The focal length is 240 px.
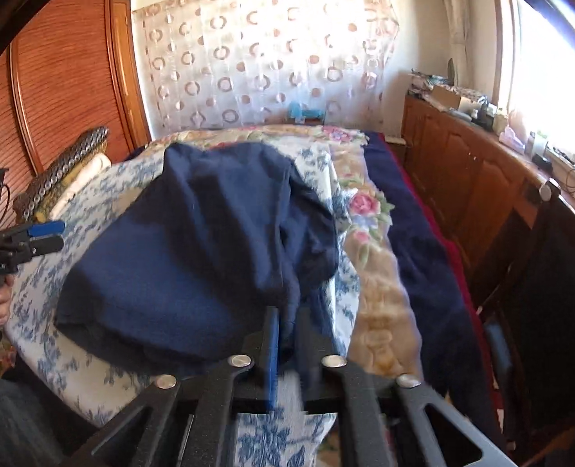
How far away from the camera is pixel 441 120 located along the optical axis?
1159mm

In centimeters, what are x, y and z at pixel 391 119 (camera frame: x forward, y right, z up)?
(181.1, 89.8, 101.0)

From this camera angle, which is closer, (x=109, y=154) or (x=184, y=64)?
(x=109, y=154)

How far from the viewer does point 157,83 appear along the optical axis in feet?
5.799

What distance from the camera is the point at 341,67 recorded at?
5.270 feet

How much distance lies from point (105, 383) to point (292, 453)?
7.44 inches

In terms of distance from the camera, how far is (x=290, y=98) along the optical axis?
1859 mm

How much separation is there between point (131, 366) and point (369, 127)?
7.222ft

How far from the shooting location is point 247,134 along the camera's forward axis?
1.385 meters

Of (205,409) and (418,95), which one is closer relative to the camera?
(205,409)

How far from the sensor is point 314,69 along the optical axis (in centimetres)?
165.5

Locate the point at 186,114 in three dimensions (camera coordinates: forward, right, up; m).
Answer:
(2.004, -0.958, 1.166)

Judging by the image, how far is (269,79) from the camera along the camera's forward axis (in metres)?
1.758

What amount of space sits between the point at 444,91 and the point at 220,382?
1802 millimetres

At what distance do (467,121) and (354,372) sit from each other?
1.653m

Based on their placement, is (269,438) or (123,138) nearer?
(269,438)

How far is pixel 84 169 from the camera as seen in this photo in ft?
1.612
